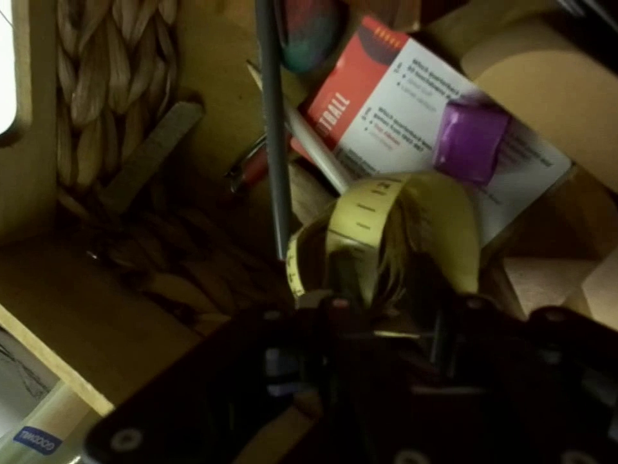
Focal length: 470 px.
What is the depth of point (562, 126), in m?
0.14
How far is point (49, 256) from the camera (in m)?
0.21
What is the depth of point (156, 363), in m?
0.17
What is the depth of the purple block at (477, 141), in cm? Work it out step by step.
Physical size ≈ 2.2 cm
Opposite edges: (439, 128), (502, 151)
Size in pixels = √((502 − 439)² + (151 − 128)²) = 67 px
Depth = focal length × physical size ÷ size in pixels = 470 × 2.2 ÷ 67 = 15.4 cm
